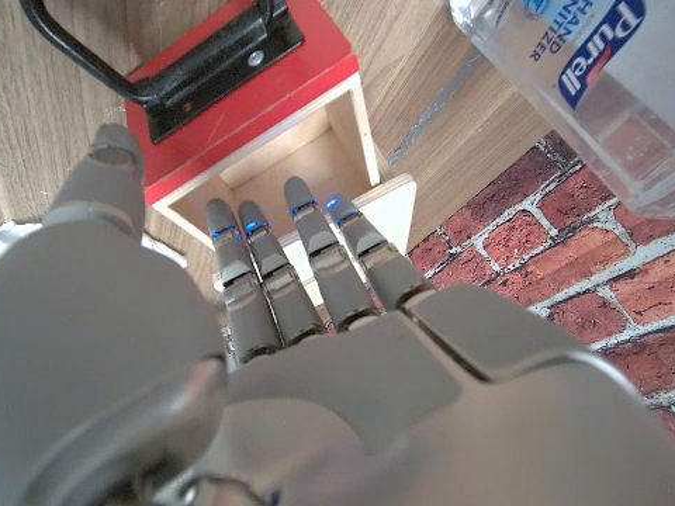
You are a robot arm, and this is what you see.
Question: Would you say pixel (x=613, y=44) is behind pixel (x=266, y=163), depth-wise, from the camera's view? (yes/no)
Answer: no

Question: Would you say pixel (x=144, y=82) is behind pixel (x=371, y=215), depth-wise, from the camera's view? (yes/no)
Answer: no

Question: Would you say pixel (x=196, y=142) is behind pixel (x=139, y=20), depth-wise, from the camera's view? (yes/no)
Answer: no

Question: Say the depth of pixel (x=468, y=73). I need it in centimetres.
Answer: approx. 32.2 centimeters

Question: Let me check the distance from pixel (x=144, y=82) to pixel (x=468, y=73). I need it in centimetres.
Answer: approx. 29.1 centimeters

Question: Measure pixel (x=196, y=142) to pixel (x=139, y=20), straight line. I need it in centimetres.
Answer: approx. 8.4 centimeters

